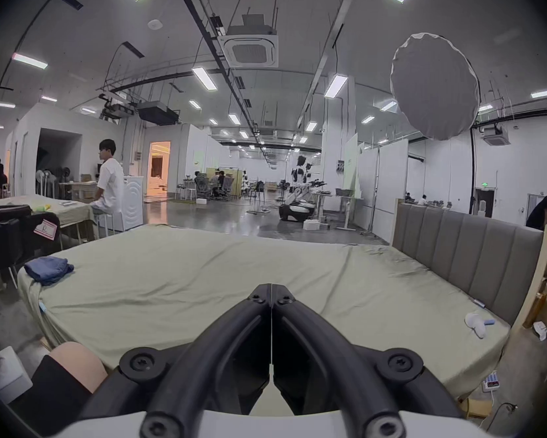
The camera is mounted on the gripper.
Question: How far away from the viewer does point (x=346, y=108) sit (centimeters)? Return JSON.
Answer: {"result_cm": 571.4}

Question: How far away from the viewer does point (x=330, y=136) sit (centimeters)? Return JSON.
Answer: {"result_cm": 601.8}

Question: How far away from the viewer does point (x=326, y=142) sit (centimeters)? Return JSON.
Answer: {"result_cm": 608.7}

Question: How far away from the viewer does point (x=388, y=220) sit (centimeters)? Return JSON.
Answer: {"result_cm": 286.7}

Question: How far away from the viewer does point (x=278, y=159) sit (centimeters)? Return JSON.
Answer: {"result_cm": 813.3}

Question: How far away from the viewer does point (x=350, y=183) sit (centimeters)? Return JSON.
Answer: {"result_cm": 398.5}

